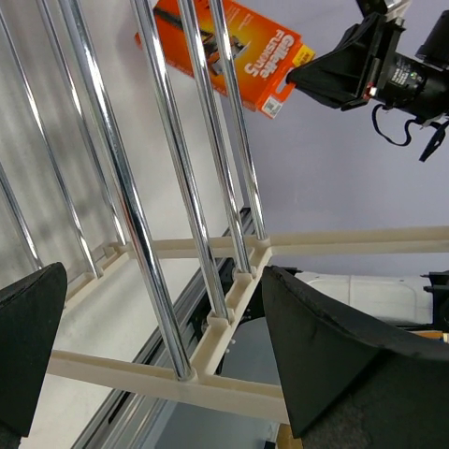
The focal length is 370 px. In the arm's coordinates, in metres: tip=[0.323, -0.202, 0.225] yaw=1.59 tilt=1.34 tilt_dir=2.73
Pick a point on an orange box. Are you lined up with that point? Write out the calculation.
Orange box: at (267, 49)
Where the gripper would land if it went straight down: (138, 272)
Error right in the picture ≈ 0.248 m
Error up in the picture ≈ 0.279 m
Picture right, in the arm's axes = (cos(yaw), sin(yaw)) = (cos(1.59), sin(1.59)) = (-0.019, 1.000)
Picture up, in the arm's axes = (-sin(yaw), cos(yaw)) = (-1.000, -0.019)
Move = error right * picture right + error up * picture up = 0.248 * (-0.019, 1.000) + 0.279 * (-1.000, -0.019) = (-0.284, 0.243) m
New position = tip + move = (0.323, -0.202) + (-0.284, 0.243) = (0.039, 0.041) m
Distance to move = sqrt((-0.284)^2 + 0.243^2) = 0.374 m
Lined up (within 0.02 m)? 0.374 >= 0.02, so no
